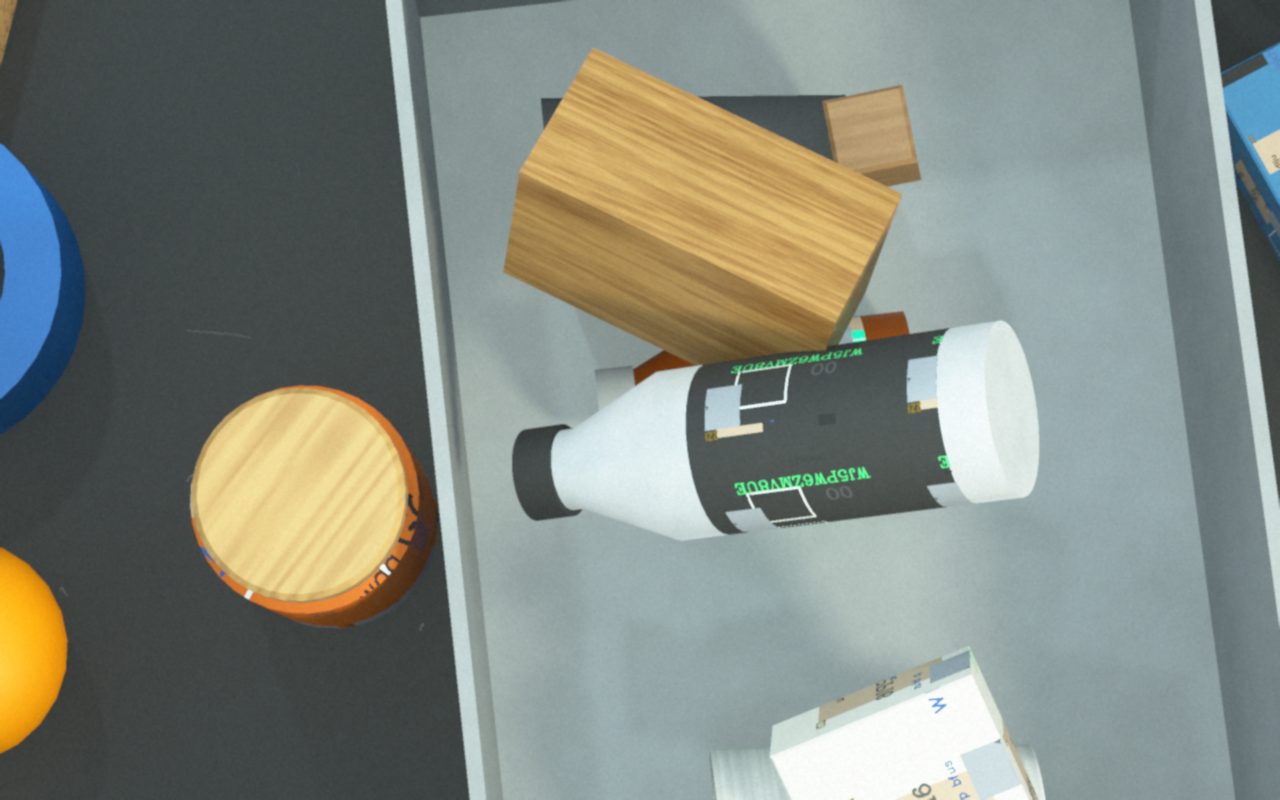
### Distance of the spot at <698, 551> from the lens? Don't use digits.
one hundred thirteen centimetres

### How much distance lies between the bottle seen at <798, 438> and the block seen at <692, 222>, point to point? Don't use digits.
seven centimetres

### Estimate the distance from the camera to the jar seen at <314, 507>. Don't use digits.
one hundred one centimetres

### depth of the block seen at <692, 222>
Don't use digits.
one hundred centimetres

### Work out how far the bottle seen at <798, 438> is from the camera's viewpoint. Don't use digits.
ninety-nine centimetres

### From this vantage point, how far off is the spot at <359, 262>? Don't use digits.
one hundred fourteen centimetres

